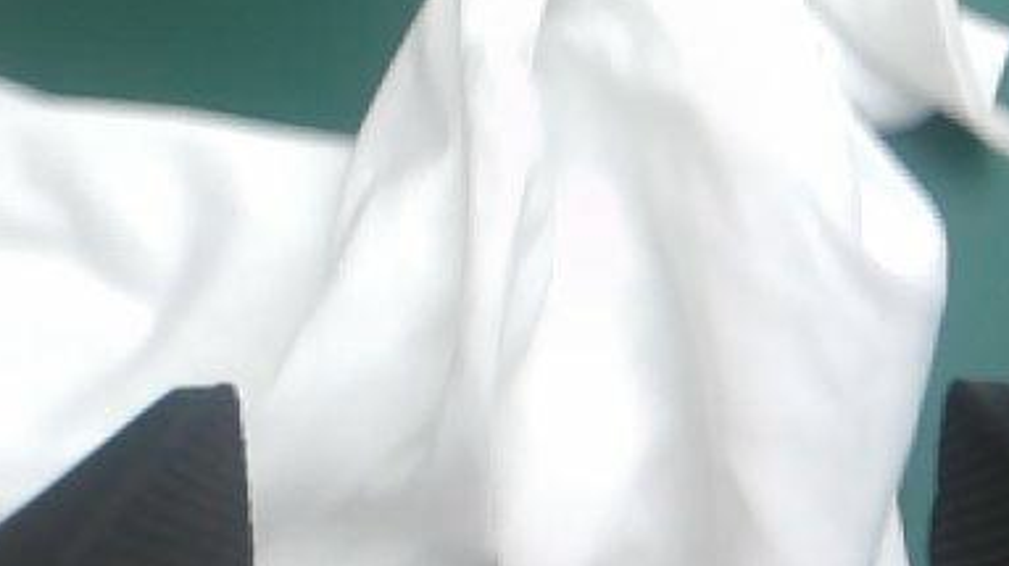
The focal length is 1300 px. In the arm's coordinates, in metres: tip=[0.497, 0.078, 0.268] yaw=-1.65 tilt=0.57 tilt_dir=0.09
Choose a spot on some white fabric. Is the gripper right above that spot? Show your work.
White fabric: pixel (572, 338)
Going straight down, the gripper lands at: (647, 429)
Gap right in the image ≈ -0.018 m
Gap up in the image ≈ 0.020 m
Image right, in the arm's axes = (cos(yaw), sin(yaw)) = (cos(-1.65), sin(-1.65)) = (-0.079, -0.997)
Image up, in the arm's axes = (-sin(yaw), cos(yaw)) = (0.997, -0.079)
Move = gap right × image right + gap up × image up = -0.018 × (-0.079, -0.997) + 0.020 × (0.997, -0.079) = (0.021, 0.016) m
New position = tip + move = (0.497, 0.078) + (0.021, 0.016) = (0.518, 0.094) m
Distance to move = √(0.021² + 0.016²) = 0.026 m
Lined up (within 0.02 m)? 0.026 ≥ 0.02, so no
